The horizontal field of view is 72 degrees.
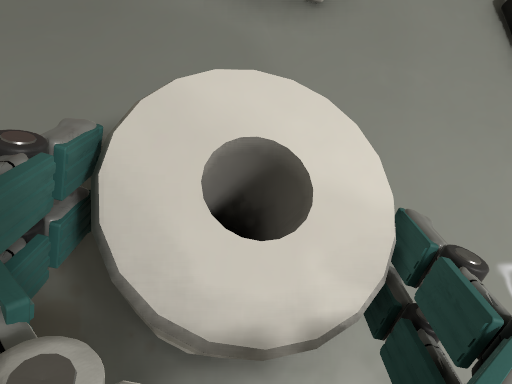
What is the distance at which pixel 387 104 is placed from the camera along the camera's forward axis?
0.968 feet

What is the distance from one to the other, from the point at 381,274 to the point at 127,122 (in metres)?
0.101

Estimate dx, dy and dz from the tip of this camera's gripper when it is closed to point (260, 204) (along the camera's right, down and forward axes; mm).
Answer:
(8, -5, 28)

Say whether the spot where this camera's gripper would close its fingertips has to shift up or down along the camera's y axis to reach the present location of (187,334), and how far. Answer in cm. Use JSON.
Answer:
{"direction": "down", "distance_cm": 2.9}

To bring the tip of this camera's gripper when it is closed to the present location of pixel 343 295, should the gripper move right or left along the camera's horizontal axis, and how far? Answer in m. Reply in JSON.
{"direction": "right", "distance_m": 0.033}

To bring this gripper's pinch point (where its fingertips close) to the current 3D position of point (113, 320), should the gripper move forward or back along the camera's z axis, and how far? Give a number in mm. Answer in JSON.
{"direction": "forward", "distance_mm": 36}

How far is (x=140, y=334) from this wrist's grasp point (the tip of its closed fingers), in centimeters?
9.1

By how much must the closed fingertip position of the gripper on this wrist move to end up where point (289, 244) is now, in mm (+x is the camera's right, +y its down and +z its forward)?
(16, 6, -32)

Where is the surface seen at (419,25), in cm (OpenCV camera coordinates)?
(16.2, -16.5, 35.0)

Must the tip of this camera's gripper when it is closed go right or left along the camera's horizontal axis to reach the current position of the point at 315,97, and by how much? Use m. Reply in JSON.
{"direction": "right", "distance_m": 0.030}

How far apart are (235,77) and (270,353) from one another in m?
0.100

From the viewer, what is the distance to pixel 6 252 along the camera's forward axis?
0.100m

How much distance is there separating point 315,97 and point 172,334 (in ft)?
0.338

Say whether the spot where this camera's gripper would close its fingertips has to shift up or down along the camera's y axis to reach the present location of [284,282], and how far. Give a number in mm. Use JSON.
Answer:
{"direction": "down", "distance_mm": 17}

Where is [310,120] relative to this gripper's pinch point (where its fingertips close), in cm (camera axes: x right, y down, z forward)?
(2.7, -3.9, -0.9)

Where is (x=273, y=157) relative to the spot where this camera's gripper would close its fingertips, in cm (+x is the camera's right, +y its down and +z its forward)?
(1.2, -2.5, -0.8)

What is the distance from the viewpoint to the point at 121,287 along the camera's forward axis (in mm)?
102

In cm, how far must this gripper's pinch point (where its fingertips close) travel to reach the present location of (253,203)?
3.3

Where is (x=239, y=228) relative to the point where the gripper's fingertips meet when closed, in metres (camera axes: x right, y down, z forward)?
(-0.005, 0.011, 0.068)

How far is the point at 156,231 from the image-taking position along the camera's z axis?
0.108m
